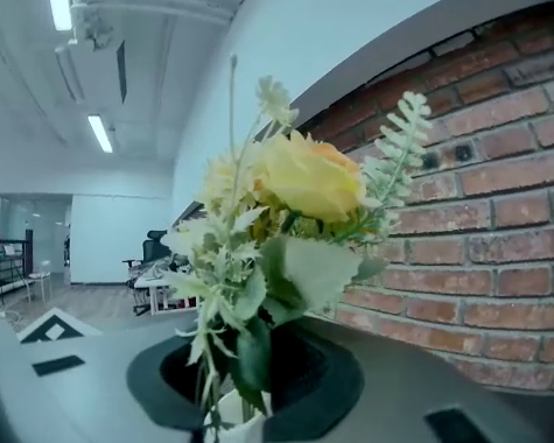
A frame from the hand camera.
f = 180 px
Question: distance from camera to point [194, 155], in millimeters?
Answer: 1556mm

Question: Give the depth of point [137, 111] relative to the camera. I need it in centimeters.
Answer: 199.3cm

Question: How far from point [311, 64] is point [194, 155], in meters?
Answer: 1.516m

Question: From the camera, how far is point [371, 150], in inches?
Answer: 16.1in

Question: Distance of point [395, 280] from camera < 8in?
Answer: no

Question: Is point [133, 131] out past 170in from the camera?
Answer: no

